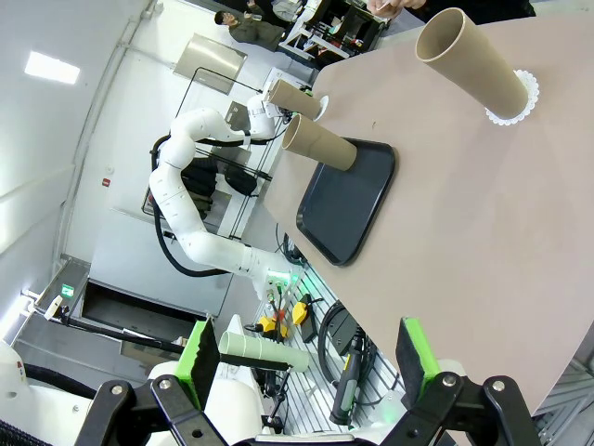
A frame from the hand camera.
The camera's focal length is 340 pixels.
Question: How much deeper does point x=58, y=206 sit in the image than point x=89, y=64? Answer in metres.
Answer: Around 0.59 meters

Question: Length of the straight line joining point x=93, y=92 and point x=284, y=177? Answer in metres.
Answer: Around 3.61 meters

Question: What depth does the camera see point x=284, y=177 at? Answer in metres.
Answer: Around 1.18 meters

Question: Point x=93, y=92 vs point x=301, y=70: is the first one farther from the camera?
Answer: No

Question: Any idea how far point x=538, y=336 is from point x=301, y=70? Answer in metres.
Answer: Around 4.60 meters

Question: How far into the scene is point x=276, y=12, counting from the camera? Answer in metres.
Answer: Around 3.67 meters

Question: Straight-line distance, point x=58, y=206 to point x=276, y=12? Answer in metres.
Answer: Around 3.74 meters

